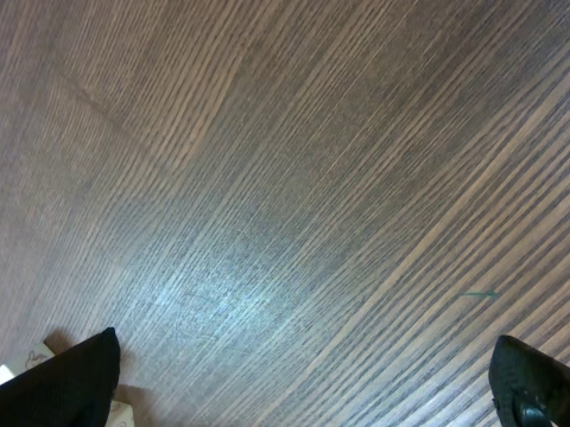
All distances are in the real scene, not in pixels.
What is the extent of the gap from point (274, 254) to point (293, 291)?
0.89 inches

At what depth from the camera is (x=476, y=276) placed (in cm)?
17.6

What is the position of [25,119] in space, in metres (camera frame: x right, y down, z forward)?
(-0.158, -0.058, 0.242)

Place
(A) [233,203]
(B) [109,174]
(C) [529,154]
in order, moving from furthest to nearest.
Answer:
(B) [109,174]
(A) [233,203]
(C) [529,154]

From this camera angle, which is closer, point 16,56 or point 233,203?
point 233,203

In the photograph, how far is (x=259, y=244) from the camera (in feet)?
0.69

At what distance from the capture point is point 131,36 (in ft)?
0.67

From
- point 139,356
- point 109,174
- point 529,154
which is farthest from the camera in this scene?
point 139,356

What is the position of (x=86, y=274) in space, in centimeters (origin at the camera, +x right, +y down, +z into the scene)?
(-12.9, 4.0, 25.6)

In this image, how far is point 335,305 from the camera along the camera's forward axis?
0.667 feet

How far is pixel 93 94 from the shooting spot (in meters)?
0.22

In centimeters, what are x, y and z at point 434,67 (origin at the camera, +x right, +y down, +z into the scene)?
(6.4, -6.3, 16.2)

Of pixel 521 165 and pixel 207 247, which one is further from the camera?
pixel 207 247

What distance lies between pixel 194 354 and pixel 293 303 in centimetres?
7.9

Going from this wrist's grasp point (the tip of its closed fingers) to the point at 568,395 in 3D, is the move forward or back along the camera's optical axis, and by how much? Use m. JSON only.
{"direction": "back", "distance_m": 0.029}

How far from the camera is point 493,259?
0.565 ft

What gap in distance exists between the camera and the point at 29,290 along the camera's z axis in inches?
10.92

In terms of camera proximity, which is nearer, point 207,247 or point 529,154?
point 529,154

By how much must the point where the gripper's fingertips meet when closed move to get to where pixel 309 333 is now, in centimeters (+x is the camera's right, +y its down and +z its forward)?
(0.9, 3.2, 11.8)

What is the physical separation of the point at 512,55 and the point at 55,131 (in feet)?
0.81

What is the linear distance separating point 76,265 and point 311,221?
16.3 centimetres

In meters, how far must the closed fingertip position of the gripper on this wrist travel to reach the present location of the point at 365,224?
0.10

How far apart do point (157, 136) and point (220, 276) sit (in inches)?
3.36

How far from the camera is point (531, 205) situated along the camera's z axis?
162 millimetres

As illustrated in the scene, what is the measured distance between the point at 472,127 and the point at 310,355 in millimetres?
145

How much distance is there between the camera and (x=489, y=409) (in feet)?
0.62

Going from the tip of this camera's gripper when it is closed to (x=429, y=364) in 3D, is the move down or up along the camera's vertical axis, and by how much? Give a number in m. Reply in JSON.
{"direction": "down", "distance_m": 0.043}
